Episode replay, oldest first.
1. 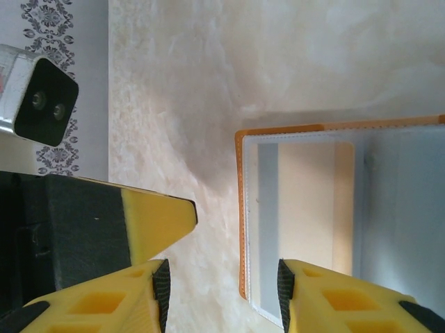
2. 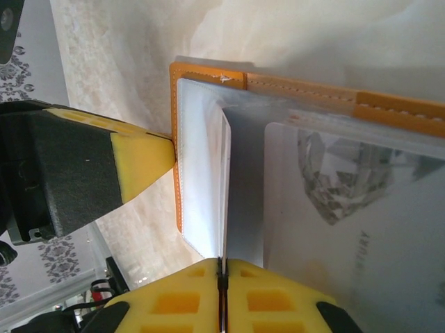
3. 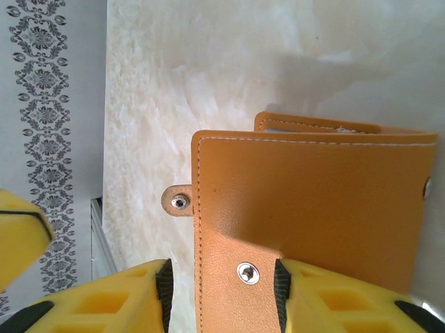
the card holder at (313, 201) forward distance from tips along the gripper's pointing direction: 0.6 cm
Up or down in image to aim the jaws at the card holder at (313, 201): Up
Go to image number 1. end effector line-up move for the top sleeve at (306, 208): Right: 3.5 cm; up: 0.7 cm
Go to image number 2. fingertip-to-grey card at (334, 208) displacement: Right: 2.9 cm; up: 3.1 cm; back: 0.8 cm
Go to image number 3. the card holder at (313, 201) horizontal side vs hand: Right
